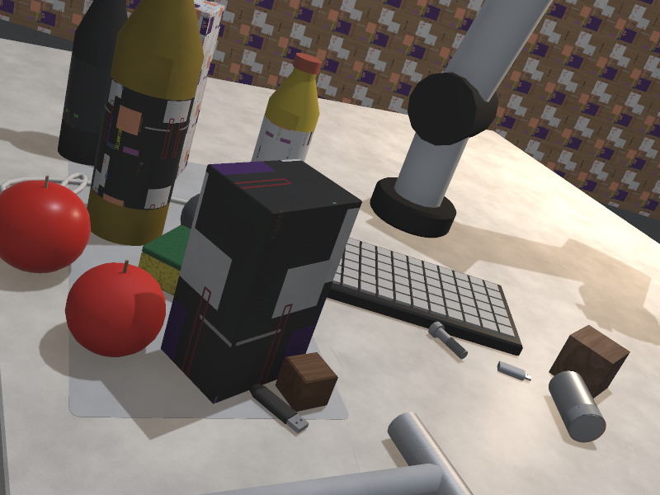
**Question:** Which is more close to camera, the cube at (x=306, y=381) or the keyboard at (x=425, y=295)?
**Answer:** the cube

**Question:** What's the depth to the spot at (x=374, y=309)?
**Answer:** 694 mm

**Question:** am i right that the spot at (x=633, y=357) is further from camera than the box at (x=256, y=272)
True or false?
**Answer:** true

